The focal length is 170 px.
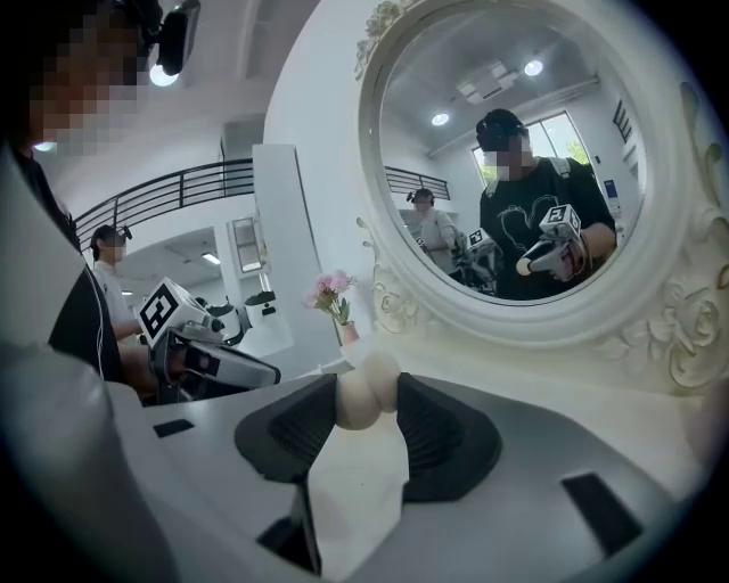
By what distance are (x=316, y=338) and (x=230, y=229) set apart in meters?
1.505

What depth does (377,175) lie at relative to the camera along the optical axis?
359mm

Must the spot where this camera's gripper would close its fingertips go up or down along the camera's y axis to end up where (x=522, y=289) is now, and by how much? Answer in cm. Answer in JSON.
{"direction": "up", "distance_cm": 5.6}

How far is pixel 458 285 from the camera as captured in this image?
0.938ft

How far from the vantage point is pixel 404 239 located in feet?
1.174

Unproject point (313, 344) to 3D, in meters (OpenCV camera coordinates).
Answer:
(-0.290, 0.292, 0.915)

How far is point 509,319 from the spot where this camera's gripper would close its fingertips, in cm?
21.6

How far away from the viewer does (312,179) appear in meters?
0.723

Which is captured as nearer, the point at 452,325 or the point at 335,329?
the point at 452,325

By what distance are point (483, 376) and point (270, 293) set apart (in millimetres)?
2304

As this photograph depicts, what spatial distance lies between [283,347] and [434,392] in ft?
3.147

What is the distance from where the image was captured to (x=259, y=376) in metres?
0.154

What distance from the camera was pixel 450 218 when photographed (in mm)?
274

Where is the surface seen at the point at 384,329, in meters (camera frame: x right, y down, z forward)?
(0.051, 0.105, 0.469)

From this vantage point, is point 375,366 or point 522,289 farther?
point 522,289

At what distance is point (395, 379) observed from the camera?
94 millimetres

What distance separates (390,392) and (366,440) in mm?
259

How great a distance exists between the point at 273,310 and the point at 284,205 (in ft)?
4.971

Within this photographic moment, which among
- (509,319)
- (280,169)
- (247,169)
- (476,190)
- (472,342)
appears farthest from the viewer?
(247,169)

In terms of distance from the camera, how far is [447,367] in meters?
0.274

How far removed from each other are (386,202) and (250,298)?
2.244 m

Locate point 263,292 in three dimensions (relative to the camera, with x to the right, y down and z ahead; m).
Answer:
(-1.321, 0.003, 2.042)

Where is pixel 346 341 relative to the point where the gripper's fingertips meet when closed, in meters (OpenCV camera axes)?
(-0.053, 0.102, 0.422)

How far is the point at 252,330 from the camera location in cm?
144.7

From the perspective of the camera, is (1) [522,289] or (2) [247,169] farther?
(2) [247,169]

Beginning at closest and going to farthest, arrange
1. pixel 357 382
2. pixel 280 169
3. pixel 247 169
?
pixel 357 382 → pixel 280 169 → pixel 247 169

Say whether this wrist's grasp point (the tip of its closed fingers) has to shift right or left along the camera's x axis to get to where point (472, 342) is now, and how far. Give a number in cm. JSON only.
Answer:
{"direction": "right", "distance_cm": 18.3}
